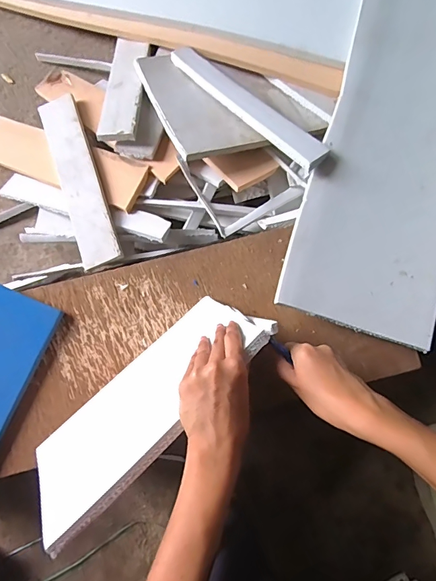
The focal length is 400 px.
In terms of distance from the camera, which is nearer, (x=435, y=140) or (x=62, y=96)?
(x=435, y=140)

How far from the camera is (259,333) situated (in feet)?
1.34

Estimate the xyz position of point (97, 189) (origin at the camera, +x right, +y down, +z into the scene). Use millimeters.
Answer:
(-172, -144, 575)

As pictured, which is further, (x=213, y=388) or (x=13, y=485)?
(x=13, y=485)

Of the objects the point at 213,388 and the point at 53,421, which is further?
the point at 53,421

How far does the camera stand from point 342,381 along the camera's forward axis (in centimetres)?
38.2

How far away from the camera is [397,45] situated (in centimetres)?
60.2

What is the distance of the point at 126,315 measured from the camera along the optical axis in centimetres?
53.9

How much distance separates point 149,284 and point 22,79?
1.434 ft

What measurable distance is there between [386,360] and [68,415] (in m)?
0.41

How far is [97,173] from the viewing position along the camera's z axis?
585 millimetres

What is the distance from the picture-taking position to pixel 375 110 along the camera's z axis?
1.872 feet

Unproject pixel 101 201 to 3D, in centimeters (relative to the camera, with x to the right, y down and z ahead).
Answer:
(-16.4, -12.6, 56.9)

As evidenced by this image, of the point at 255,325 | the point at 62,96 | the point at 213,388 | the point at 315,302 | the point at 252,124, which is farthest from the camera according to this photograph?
the point at 62,96

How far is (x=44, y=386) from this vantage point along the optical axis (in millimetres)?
523

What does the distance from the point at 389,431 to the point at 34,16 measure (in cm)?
82.4

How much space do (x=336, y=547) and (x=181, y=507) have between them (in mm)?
338

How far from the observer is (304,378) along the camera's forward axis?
39.7 centimetres

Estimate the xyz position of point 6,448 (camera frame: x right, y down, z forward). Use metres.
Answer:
(-0.270, 0.202, 0.515)

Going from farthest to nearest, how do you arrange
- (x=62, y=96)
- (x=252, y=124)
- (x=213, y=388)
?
1. (x=62, y=96)
2. (x=252, y=124)
3. (x=213, y=388)

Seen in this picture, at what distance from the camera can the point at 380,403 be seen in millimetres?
363

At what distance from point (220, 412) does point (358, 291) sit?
0.26m

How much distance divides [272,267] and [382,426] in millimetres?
261
